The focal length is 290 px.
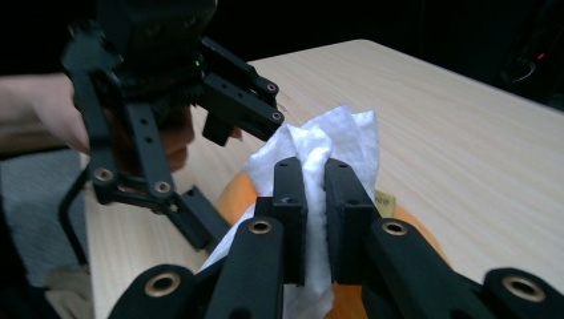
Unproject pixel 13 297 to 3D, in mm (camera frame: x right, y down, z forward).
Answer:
(-272, 140, 293)

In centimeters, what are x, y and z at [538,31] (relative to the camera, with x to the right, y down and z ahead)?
(128.3, -64.2, 144.1)

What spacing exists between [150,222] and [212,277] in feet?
0.741

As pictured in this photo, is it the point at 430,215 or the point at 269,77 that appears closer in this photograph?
the point at 430,215

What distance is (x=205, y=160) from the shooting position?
333 millimetres

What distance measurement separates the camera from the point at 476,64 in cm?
147.1

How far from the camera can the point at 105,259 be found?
23.3cm

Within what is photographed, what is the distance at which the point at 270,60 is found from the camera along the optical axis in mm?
571

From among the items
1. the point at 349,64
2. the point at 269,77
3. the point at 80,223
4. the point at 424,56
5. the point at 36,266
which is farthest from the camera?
the point at 424,56

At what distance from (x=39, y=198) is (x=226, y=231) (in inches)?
57.43

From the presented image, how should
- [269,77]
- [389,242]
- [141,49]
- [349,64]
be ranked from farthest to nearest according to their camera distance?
[349,64] → [269,77] → [141,49] → [389,242]

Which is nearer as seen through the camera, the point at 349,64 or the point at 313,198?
the point at 313,198

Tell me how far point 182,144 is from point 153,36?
0.079m

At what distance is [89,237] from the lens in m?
0.251

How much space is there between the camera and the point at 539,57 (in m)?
1.500

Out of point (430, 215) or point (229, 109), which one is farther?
point (430, 215)

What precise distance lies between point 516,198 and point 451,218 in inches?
3.18

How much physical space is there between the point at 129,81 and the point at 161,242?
0.156 metres

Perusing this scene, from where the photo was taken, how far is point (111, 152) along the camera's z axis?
0.123 meters

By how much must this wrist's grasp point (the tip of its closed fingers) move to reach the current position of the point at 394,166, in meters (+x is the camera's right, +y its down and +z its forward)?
(0.117, 0.002, 0.211)

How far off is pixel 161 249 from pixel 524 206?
33.8 cm

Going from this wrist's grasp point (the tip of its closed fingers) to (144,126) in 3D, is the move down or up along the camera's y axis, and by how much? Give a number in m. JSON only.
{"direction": "up", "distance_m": 0.022}

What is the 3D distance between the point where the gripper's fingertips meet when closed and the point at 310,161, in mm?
12

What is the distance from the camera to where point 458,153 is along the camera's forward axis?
342mm

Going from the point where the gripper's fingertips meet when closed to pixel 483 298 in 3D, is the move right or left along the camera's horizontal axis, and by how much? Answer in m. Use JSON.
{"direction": "right", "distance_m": 0.029}

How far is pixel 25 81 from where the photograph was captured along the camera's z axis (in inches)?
8.23

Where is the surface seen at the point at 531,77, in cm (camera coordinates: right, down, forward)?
(129.1, -42.3, 148.5)
